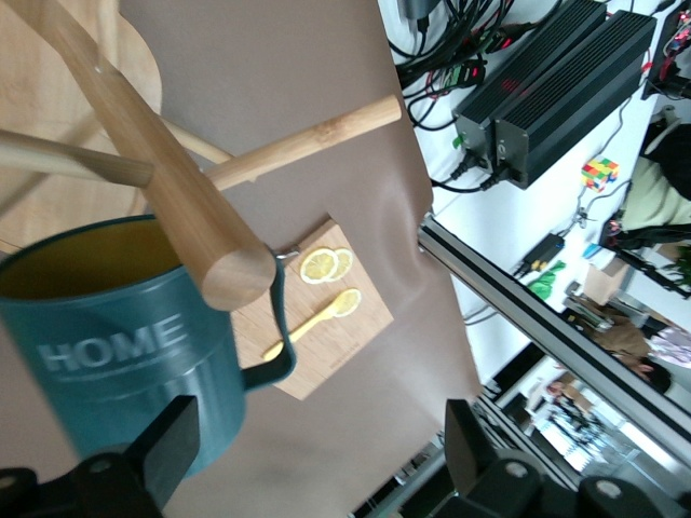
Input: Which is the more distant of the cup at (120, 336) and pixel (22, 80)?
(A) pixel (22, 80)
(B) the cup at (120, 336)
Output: (A) pixel (22, 80)
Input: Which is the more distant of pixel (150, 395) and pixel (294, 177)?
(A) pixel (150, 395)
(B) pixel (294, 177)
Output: (B) pixel (294, 177)
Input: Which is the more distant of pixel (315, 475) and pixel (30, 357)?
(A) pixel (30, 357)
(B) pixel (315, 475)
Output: (B) pixel (315, 475)
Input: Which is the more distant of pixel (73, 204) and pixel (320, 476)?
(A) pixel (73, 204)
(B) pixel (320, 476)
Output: (B) pixel (320, 476)
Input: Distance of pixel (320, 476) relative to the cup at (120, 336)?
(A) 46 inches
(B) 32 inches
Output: (A) 46 inches
